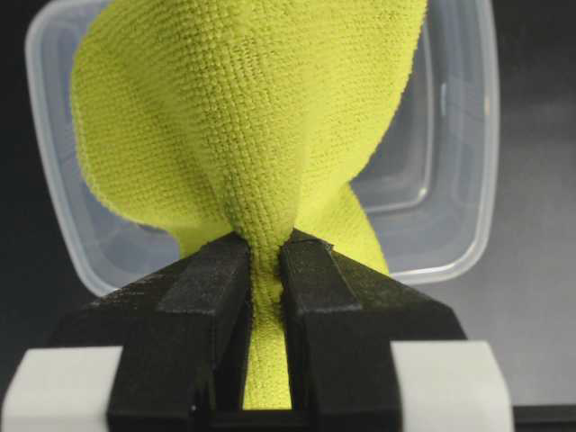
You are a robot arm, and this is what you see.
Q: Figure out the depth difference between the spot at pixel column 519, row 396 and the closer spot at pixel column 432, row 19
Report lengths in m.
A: roughly 0.075 metres
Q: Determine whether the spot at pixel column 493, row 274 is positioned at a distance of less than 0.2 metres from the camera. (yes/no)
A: no
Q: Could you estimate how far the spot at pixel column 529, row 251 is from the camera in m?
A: roughly 0.357 metres
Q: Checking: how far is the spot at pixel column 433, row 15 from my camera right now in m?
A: roughly 0.311 metres
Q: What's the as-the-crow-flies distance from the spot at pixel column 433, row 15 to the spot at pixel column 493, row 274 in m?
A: roughly 0.164 metres
